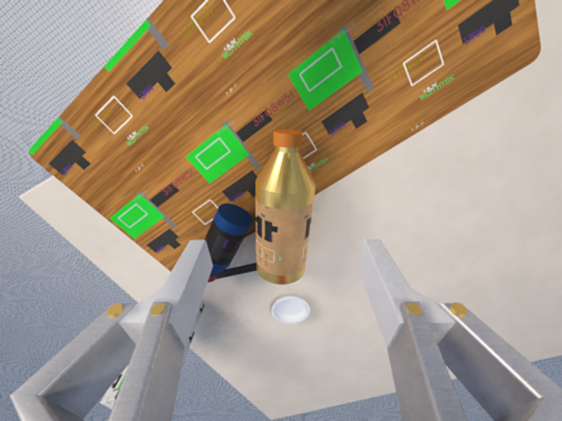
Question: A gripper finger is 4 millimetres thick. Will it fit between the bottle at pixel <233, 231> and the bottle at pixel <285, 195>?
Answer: yes

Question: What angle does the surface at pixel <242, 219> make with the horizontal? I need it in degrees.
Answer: 90 degrees

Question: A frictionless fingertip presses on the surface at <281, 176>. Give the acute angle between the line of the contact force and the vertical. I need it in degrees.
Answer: 33 degrees

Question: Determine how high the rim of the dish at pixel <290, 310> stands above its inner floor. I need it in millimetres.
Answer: 11 millimetres

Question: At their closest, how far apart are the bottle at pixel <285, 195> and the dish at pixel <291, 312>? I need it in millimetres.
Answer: 85 millimetres

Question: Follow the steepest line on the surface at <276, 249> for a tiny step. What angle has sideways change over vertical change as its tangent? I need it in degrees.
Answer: 77 degrees

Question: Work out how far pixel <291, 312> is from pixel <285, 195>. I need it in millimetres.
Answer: 268 millimetres

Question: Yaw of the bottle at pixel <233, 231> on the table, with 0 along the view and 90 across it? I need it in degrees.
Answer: 27 degrees

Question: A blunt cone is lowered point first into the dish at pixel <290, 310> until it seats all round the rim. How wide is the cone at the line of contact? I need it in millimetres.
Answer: 60 millimetres

